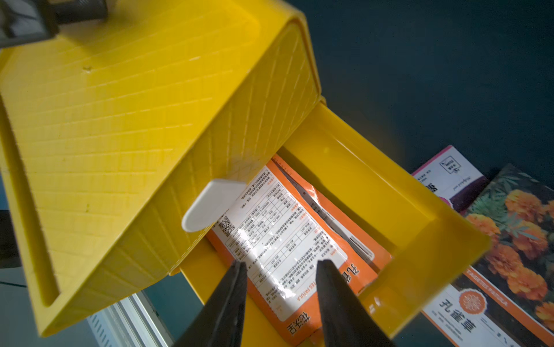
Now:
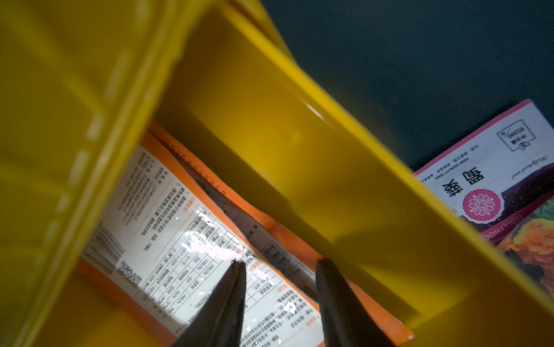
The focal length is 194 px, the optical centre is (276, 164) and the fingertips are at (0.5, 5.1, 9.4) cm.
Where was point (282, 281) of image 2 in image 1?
[317, 225]
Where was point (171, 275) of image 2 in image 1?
[253, 223]
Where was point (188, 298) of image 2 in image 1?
[261, 239]
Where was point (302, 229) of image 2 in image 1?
[328, 194]
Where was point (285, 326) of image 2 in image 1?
[318, 257]
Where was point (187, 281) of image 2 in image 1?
[263, 227]
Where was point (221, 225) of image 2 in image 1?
[286, 192]
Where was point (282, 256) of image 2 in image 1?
[318, 209]
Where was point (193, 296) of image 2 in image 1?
[264, 237]
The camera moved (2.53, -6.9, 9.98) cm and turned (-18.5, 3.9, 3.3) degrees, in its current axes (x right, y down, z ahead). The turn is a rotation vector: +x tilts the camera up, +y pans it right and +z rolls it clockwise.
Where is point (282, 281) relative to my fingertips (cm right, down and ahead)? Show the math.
In image 1: (317, 225)
Lens distortion: small
Without the rotation = (317, 225) rotated by (18.5, -3.9, -3.3) degrees = (303, 158)
Disparity in y = 158 - 281 = -123 px
Pixels from centre = 158 - 164 = -6 px
Depth = (focal length * move down - pixels from centre * move ahead) / disparity = (194 * (-6.9) - (-6) * 9.98) / (-123) = (-1338.6 - (-59.88)) / (-123) = -1278.72 / (-123) = 10.4 cm
Right of the camera ~ 0.3 cm
Down from the camera ~ 5.8 cm
From the fingertips = (right, down, depth) - fingertips = (0.3, 5.8, 10.4) - (0.5, 5.1, 9.4) = (-0.2, 0.7, 1.0) cm
Between the fingers? maybe
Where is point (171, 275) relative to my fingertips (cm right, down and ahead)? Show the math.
In image 1: (253, 223)
Lens distortion: small
Without the rotation = (253, 223) rotated by (18.5, -3.9, -3.3) degrees = (242, 160)
Disparity in y = 160 - 275 = -115 px
Pixels from centre = 160 - 164 = -4 px
Depth = (focal length * move down - pixels from centre * move ahead) / disparity = (194 * (-6.9) - (-4) * 9.98) / (-115) = (-1338.6 - (-39.92)) / (-115) = -1298.68 / (-115) = 11.3 cm
Right of the camera ~ -6.2 cm
Down from the camera ~ 6.0 cm
From the fingertips = (right, down, depth) - fingertips = (-6.2, 6.0, 11.3) - (0.5, 5.1, 9.4) = (-6.7, 0.9, 1.9) cm
Between the fingers? no
